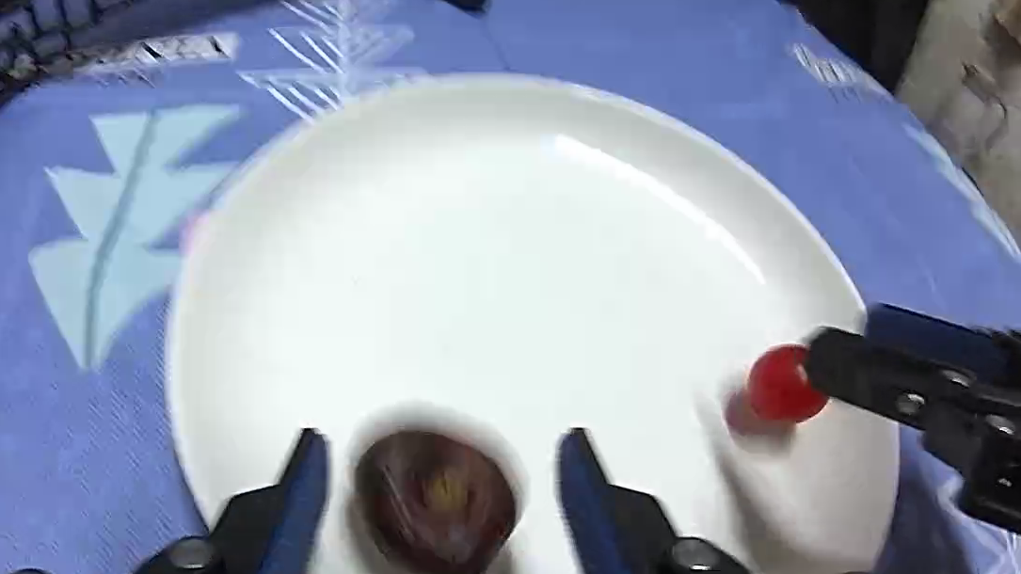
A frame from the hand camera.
Query: I'm trying to tell which is farther from the camera, the dark brown-purple fruit seen at (437, 506) or the white plate.
A. the dark brown-purple fruit
B. the white plate
Result: B. the white plate
Query: Check whether the width of the dark brown-purple fruit seen at (437, 506) is under 97 mm.
A. Yes
B. No
Result: A. Yes
Query: How far away does the small red round fruit seen at (783, 384) sit from the point where this was shot?
A. 17 mm
B. 80 mm
C. 172 mm
D. 37 mm
Result: C. 172 mm
